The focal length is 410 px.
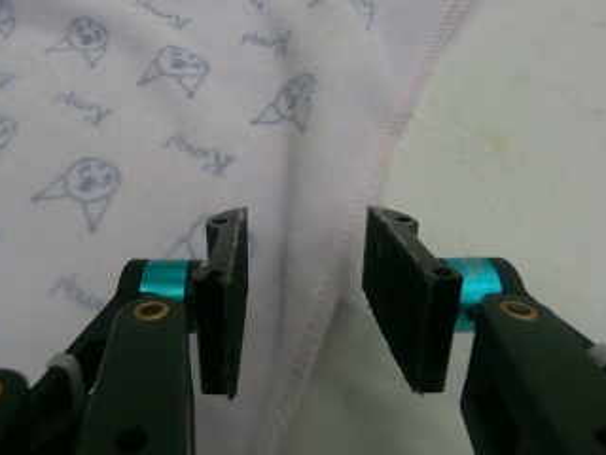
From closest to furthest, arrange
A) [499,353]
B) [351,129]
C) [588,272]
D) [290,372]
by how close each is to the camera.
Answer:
[499,353] < [290,372] < [588,272] < [351,129]

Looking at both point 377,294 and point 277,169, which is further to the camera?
point 277,169

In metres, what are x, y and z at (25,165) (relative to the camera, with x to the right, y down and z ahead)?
(-0.108, -0.024, 0.150)

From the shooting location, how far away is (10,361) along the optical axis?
9.8cm

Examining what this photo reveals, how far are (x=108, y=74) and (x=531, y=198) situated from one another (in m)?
0.166

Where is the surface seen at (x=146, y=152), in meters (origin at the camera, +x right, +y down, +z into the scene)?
(-0.058, -0.028, 0.148)

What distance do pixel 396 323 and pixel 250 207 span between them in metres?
0.059

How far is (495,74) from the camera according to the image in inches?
6.16

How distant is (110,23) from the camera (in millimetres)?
178

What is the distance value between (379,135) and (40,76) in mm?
148

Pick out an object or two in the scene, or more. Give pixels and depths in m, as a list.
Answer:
- towel [52, 114]: 0.161 m

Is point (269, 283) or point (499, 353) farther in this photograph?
point (269, 283)

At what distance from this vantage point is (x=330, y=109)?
0.150 metres

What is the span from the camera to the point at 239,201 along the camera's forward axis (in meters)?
0.127

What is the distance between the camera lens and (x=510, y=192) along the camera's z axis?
5.20 inches

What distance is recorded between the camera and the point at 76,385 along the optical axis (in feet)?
0.199

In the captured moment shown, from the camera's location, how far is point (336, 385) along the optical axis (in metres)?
0.091

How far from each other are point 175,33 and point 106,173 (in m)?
0.075
